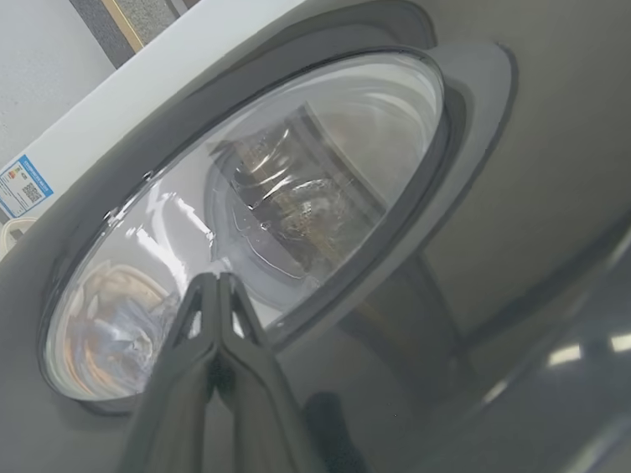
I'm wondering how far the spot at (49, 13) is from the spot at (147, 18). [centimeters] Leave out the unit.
24.9
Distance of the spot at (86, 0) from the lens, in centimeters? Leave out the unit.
95.4
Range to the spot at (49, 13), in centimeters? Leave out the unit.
90.2
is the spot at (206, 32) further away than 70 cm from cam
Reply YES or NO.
NO
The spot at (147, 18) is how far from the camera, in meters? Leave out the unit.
1.044
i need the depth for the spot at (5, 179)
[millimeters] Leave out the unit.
545
